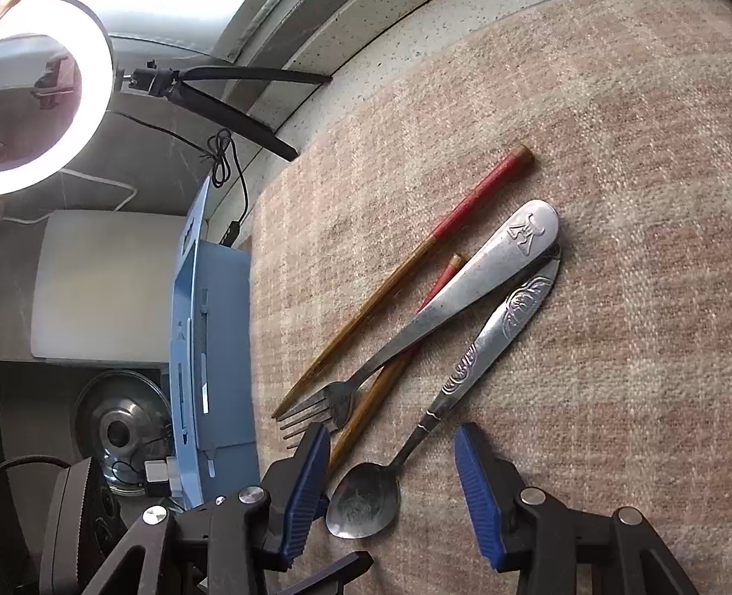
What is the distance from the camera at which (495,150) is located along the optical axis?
0.366 feet

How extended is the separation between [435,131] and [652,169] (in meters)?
0.093

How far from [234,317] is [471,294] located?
8.82 inches

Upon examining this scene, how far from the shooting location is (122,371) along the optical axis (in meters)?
0.648

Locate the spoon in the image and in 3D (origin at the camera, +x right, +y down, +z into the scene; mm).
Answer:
(368, 503), at (0, 95, 136)

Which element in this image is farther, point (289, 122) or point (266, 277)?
point (289, 122)

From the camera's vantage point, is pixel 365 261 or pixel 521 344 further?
pixel 365 261

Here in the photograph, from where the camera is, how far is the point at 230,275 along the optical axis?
0.926 feet

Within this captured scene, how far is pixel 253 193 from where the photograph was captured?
418 millimetres

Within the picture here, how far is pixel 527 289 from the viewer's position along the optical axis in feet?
0.317

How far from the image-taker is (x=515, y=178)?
104 millimetres

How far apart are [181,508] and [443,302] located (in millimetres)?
796

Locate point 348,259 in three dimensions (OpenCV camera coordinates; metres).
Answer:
(-0.009, -0.020, 0.173)

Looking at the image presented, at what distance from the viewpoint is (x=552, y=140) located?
3.66 inches

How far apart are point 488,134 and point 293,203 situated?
151mm

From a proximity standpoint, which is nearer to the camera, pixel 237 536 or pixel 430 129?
pixel 237 536

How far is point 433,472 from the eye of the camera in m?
0.118

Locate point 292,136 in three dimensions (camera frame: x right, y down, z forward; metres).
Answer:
(-0.086, -0.188, 0.353)
